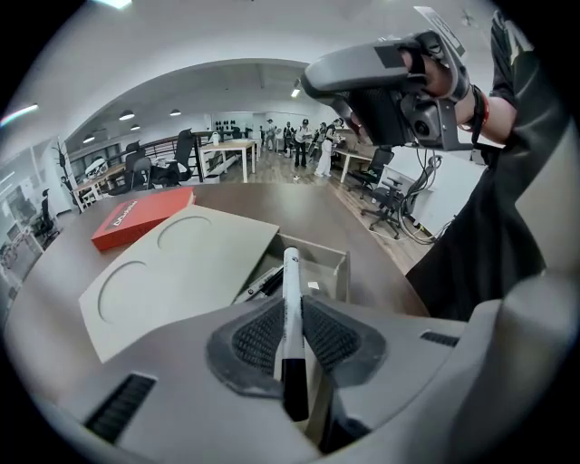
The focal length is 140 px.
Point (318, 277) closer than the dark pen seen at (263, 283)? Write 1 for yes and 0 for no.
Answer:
0
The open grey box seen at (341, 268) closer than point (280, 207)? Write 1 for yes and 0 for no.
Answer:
1
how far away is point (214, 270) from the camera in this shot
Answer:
~12.1 centimeters
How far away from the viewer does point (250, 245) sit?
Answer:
~15.3 centimeters
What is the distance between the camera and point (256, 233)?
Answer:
~17.0 centimeters
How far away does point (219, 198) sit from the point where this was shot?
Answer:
~35.4 centimeters
